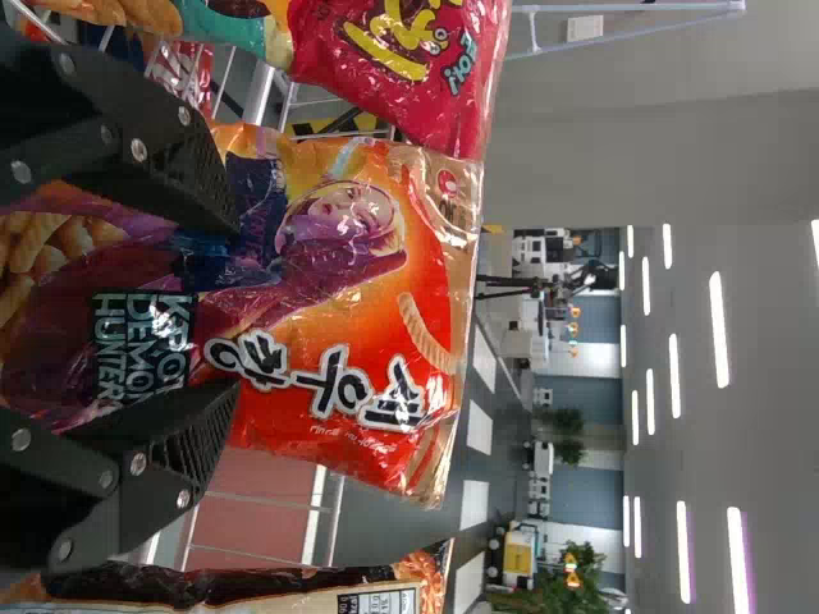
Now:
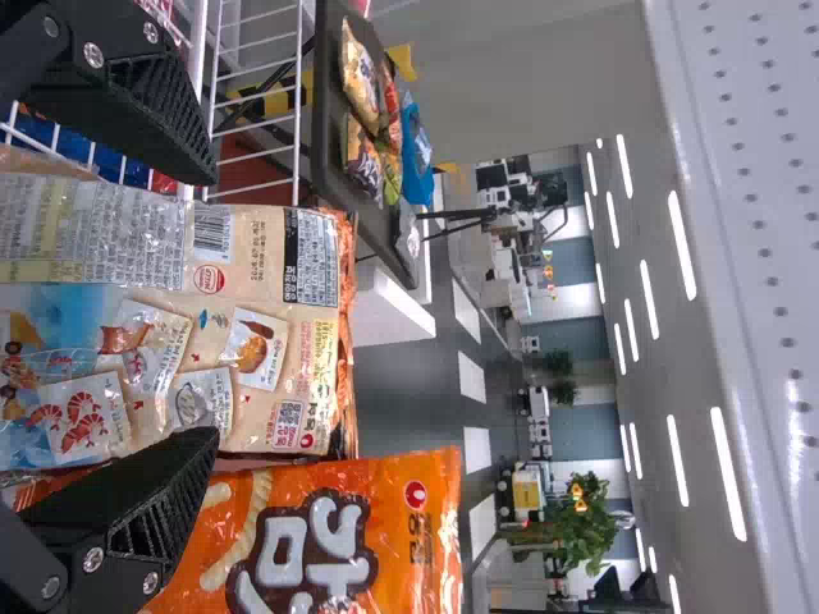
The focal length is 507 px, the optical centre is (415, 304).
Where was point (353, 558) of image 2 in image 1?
out of view
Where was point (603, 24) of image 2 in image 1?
[682, 112]
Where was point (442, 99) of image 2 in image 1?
[498, 160]
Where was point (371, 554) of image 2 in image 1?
out of view
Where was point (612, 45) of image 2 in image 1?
[688, 134]
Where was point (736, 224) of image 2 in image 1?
out of view
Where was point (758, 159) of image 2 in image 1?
out of view
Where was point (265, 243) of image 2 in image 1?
out of view
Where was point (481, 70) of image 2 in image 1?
[544, 139]
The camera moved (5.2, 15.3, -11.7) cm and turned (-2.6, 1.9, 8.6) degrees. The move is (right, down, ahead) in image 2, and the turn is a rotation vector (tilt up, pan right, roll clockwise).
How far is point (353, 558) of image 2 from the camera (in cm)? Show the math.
Same point in image 1: out of view, so can't triangulate
Depth ≈ 24.7 cm
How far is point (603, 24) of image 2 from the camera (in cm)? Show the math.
Same point in image 1: (682, 112)
Lens distortion: small
Without the rotation = (682, 112) rotated by (2.6, -1.9, -8.6) degrees = (633, 52)
Parallax in x = 633 − 603 = 30 px
Pixels from centre = 633 − 415 = 218 px
Depth = (focal length × move right − pixels from centre × move ahead) / parallax = (507 × 5.2 − 218 × (-11.7)) / 30 = (2636.4 − (-2550.6)) / 30 = 5187 / 30 = 172.9 cm
